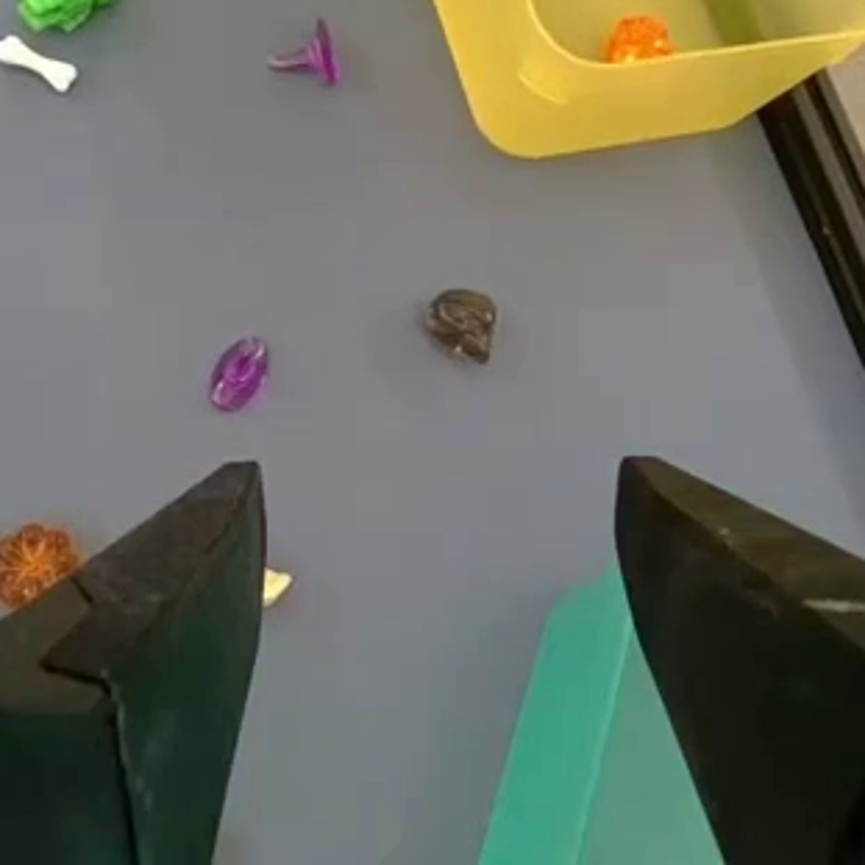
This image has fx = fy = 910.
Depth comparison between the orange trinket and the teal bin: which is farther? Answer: I'd go with the orange trinket.
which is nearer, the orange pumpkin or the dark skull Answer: The orange pumpkin, by the look of it.
